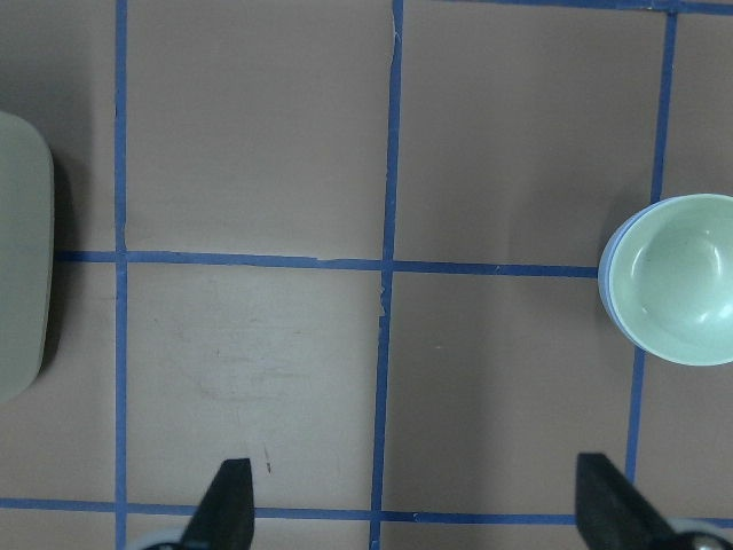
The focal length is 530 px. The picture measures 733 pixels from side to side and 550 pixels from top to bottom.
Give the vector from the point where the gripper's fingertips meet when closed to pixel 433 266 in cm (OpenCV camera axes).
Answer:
(4.6, -6.7, 32.5)

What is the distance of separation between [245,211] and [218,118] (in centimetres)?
8.5

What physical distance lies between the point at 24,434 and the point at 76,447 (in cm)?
4.9

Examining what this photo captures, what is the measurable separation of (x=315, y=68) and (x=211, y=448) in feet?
1.18

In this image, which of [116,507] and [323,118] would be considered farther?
[116,507]

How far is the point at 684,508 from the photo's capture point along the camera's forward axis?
1.676 ft

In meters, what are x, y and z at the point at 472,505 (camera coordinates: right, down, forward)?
(0.098, 0.218, 0.507)

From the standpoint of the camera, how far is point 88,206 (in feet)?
1.56

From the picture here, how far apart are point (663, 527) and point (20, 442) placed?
554 mm

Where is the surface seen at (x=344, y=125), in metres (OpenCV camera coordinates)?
(-0.023, -0.135, 0.472)

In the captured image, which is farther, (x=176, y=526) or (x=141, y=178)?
(x=176, y=526)

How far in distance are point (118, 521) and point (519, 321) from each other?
423 millimetres

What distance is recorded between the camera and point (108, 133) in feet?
1.54

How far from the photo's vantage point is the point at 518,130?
47.5 centimetres

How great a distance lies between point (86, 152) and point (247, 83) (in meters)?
0.16

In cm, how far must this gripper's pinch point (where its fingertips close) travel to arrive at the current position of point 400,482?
37.0

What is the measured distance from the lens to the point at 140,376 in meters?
0.49

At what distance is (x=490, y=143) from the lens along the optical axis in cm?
47.6

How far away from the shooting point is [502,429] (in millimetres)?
501

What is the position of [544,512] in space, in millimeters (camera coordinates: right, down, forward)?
(168, 226, 509)

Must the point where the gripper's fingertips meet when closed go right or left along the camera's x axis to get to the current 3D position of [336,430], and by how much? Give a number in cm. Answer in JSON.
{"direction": "left", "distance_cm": 4.4}

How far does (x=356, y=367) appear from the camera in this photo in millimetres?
493

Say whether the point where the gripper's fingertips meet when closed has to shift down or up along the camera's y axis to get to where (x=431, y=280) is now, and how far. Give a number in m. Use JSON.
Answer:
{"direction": "up", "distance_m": 0.055}

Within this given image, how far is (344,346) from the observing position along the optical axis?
49.1 centimetres
